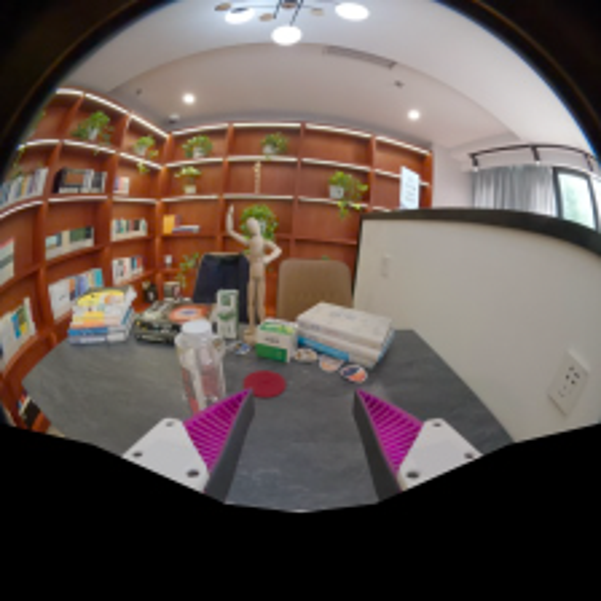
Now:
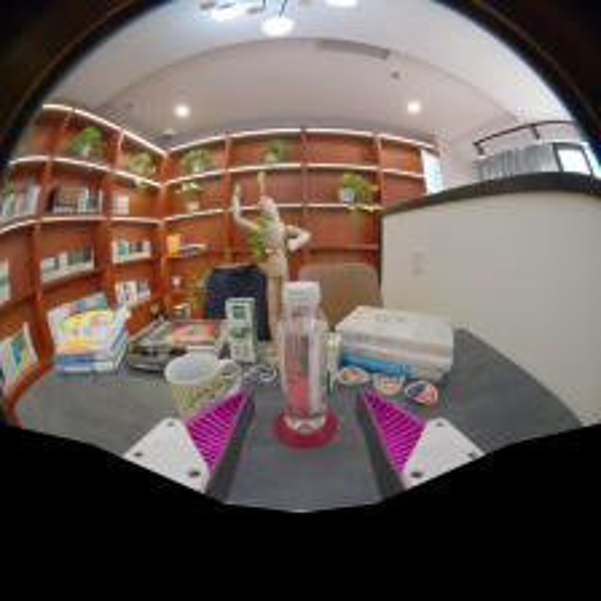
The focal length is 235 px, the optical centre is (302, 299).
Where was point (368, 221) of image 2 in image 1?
[355, 218]
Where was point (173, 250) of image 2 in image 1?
[167, 231]
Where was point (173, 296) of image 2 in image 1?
[164, 274]
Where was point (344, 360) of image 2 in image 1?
[301, 343]
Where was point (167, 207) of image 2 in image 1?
[166, 189]
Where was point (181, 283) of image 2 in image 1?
[172, 261]
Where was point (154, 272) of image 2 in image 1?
[148, 250]
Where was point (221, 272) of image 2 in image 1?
[212, 259]
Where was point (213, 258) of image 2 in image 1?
[205, 241]
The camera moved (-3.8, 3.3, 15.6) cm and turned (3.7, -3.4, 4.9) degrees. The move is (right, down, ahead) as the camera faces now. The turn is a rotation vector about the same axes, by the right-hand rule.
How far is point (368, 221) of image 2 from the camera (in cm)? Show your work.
Match in image 1: (355, 218)
Lens distortion: small
With the camera's turn undone = (355, 218) rotated by (-3.7, 3.4, -4.9) degrees = (362, 229)
Disparity in y = 229 - 221 = 8 px, too small to triangulate
Depth by eye ≈ 236.6 cm
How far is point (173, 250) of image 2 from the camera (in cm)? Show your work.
Match in image 1: (167, 231)
Lens distortion: too large to triangulate
Depth by eye ≈ 230.5 cm
